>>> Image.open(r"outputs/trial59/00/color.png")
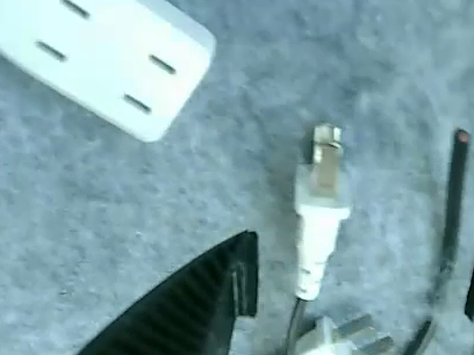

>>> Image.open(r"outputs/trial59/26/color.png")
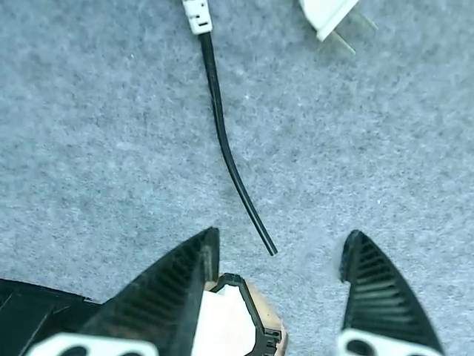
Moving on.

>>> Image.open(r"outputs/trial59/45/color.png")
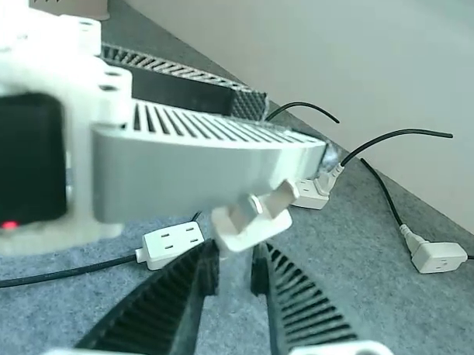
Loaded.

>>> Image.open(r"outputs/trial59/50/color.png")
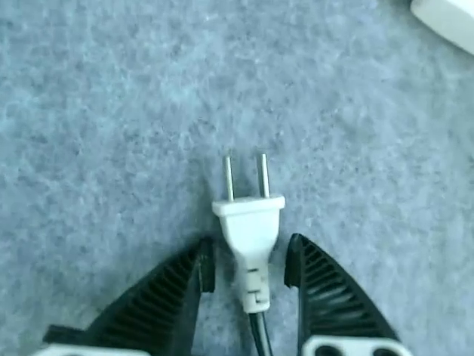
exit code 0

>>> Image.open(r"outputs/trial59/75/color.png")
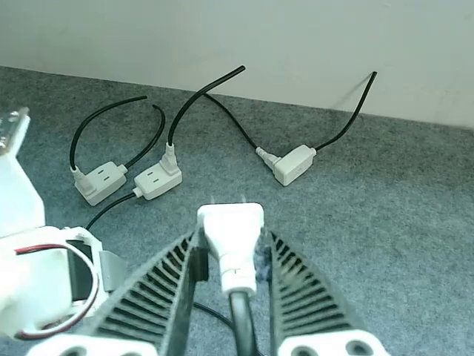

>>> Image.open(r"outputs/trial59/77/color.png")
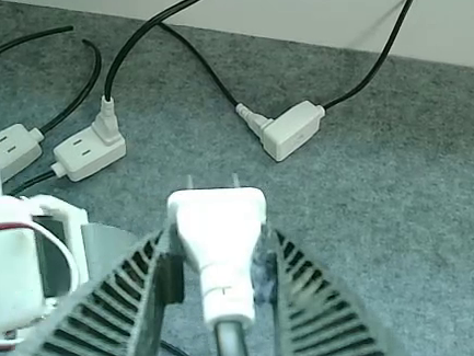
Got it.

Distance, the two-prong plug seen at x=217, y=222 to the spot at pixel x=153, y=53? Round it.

About 0.35 m

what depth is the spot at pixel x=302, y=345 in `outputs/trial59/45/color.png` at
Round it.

About 0.08 m

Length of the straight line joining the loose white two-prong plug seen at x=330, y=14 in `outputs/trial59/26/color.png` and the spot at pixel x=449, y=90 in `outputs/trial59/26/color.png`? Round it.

About 0.07 m

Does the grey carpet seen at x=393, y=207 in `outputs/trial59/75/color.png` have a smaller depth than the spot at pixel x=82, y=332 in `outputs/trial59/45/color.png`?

No

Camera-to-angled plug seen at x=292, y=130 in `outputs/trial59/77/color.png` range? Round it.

About 0.39 m

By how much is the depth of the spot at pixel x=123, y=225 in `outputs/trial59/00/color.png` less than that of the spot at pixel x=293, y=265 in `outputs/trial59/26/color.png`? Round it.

0.05 m

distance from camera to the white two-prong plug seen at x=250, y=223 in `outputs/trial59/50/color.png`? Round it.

About 0.11 m

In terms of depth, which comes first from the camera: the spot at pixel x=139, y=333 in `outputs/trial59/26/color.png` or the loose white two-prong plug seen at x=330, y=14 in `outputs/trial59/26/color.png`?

The spot at pixel x=139, y=333 in `outputs/trial59/26/color.png`

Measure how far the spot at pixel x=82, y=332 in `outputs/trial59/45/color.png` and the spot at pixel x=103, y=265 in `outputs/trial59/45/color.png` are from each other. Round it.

About 0.05 m

